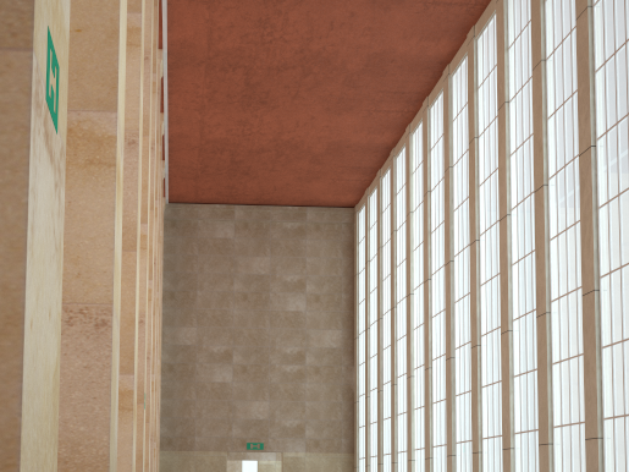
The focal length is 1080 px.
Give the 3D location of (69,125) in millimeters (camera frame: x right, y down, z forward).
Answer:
(-2599, -1164, 11512)

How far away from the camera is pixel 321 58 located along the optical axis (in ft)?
134

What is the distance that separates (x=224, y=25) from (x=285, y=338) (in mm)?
24840

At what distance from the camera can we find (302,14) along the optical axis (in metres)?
37.2

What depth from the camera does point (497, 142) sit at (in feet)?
116

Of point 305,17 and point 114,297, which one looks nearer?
point 114,297

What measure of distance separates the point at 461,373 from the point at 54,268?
110 ft

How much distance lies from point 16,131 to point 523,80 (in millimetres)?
29592

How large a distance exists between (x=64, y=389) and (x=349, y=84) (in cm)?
3356

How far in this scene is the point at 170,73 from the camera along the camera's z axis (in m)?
42.0

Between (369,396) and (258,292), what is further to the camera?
(258,292)

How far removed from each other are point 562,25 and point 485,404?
1201cm

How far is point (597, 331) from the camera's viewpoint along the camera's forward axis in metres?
26.0

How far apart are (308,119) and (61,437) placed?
37.1 metres

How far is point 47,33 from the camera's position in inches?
207

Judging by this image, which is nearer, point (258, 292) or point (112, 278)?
point (112, 278)

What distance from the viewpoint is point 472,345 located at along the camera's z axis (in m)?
36.4

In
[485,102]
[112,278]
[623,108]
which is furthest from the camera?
[485,102]

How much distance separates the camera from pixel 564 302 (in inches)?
1124

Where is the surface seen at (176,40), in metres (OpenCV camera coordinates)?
(-4.90, -6.81, 39.05)

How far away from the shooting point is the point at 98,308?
11.1 meters

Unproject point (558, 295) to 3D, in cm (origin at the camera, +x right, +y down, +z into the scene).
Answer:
(638, 159, 2893)

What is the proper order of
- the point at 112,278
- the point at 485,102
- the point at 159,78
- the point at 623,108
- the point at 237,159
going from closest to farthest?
the point at 112,278 → the point at 623,108 → the point at 485,102 → the point at 159,78 → the point at 237,159
